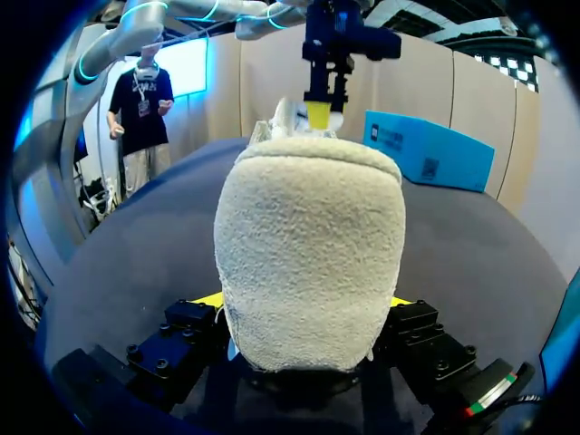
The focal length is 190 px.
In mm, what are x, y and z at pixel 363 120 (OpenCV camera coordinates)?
(571, -955, 1542)

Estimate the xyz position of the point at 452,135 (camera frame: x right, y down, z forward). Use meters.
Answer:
(0.328, -0.192, 0.288)

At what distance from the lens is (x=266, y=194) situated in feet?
0.170

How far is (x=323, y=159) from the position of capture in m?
0.051

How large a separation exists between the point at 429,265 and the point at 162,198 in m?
0.423

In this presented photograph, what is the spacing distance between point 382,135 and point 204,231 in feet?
1.684

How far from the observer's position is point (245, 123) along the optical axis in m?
1.703

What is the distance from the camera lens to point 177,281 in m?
0.144

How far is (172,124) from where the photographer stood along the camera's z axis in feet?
4.916

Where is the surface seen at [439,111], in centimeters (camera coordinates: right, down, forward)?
(132.9, -109.3, 126.4)

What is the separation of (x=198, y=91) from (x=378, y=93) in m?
1.778

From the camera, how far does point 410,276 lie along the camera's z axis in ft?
0.509

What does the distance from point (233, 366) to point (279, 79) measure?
72.60 inches

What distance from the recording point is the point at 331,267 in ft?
0.170

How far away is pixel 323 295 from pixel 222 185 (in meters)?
0.327

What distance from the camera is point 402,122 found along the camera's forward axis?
0.364 m

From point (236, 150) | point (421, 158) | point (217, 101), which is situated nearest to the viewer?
point (421, 158)

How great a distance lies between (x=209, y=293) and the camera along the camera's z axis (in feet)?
0.454

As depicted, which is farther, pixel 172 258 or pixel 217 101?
pixel 217 101

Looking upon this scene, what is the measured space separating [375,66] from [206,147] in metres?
1.667

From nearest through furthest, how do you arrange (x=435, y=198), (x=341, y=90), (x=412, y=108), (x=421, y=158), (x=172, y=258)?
(x=172, y=258) < (x=341, y=90) < (x=435, y=198) < (x=421, y=158) < (x=412, y=108)

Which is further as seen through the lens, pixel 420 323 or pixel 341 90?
pixel 341 90

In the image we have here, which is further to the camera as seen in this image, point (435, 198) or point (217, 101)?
point (217, 101)
